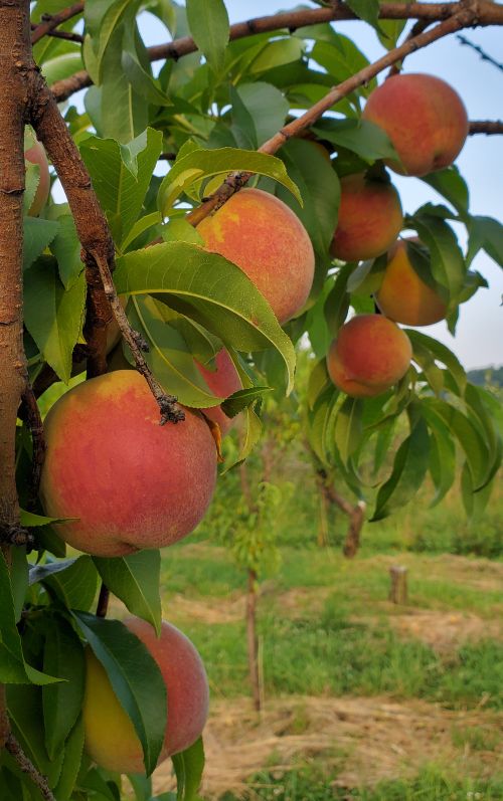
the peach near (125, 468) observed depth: 0.524 m.
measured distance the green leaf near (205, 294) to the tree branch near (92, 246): 0.050 m.
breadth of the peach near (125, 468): 0.077 m.
